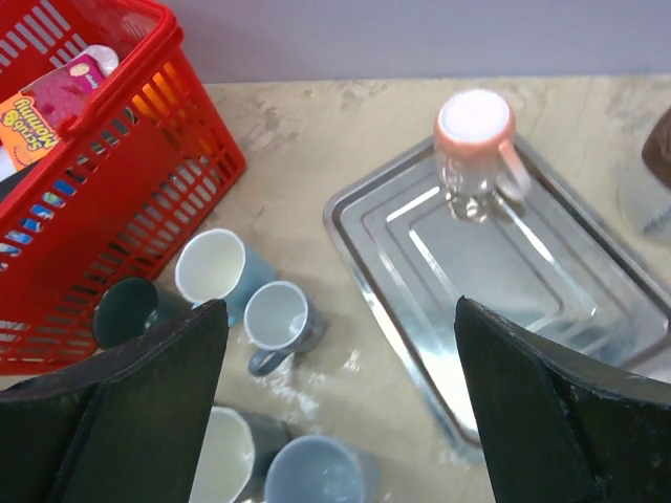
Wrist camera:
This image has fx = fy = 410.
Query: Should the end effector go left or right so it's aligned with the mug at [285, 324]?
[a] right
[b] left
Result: [b]
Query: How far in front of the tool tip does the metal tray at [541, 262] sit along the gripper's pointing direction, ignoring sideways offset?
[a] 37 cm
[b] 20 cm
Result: [b]
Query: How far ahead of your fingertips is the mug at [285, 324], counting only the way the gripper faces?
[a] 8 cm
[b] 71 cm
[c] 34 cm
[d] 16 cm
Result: [d]
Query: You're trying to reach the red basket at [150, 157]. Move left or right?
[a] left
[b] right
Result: [a]
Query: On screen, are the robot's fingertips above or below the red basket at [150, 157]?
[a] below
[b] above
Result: [a]
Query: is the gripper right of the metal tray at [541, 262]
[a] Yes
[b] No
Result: [b]
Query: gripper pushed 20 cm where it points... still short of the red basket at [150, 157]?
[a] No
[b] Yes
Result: [b]
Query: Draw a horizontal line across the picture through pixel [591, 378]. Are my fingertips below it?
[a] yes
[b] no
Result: [b]
